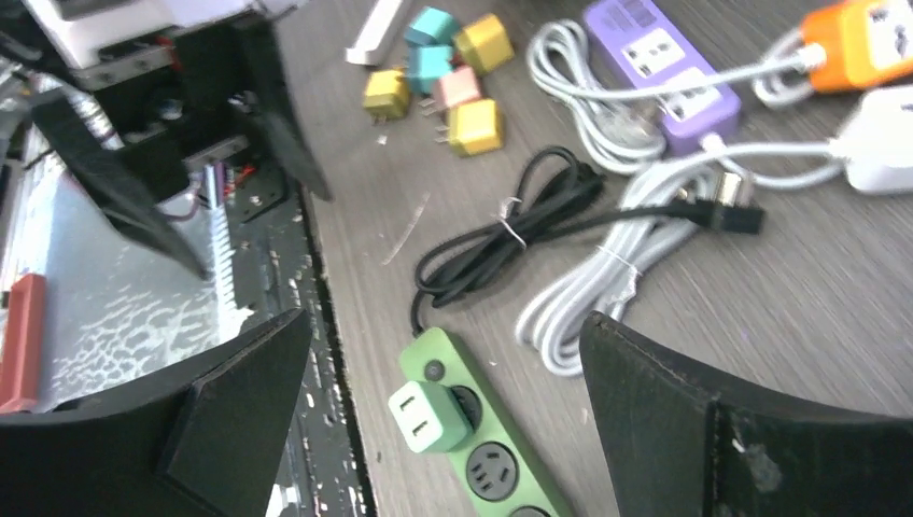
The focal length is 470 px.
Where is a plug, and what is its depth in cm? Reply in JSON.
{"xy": [426, 411], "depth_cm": 28.4}
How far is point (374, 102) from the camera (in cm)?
47.9
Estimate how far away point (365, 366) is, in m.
0.403
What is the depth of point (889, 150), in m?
0.258
